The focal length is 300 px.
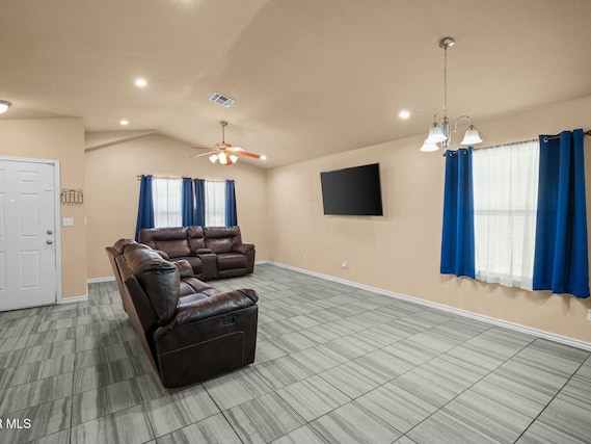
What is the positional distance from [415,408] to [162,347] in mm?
1901

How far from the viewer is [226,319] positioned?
8.29 feet

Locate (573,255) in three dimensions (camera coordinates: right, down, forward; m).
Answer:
(2.83, 0.34, 3.13)

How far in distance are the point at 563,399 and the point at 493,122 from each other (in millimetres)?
2967

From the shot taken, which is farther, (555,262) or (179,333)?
(555,262)

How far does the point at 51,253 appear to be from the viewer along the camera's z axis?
446 centimetres

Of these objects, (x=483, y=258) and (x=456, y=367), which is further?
(x=483, y=258)

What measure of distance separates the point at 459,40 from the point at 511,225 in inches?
87.9

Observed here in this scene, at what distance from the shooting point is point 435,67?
300cm

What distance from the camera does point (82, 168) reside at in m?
4.67

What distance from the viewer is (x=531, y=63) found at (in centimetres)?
275

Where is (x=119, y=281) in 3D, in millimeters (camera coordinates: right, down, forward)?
(-2022, 683, 3452)

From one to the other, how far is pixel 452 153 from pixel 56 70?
4717 millimetres

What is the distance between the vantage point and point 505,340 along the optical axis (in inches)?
132

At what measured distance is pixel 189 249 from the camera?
646 cm

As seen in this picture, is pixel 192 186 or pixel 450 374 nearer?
pixel 450 374

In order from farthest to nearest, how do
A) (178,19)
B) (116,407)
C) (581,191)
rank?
(581,191) → (178,19) → (116,407)

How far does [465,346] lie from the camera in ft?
10.5

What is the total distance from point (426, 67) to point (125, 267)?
3422 mm

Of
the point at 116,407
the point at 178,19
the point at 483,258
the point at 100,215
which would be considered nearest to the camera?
the point at 116,407

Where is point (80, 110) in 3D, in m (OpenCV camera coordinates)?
(-3.15, -1.62, 4.38)

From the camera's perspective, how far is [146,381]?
2.49 metres

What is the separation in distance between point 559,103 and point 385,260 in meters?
2.95
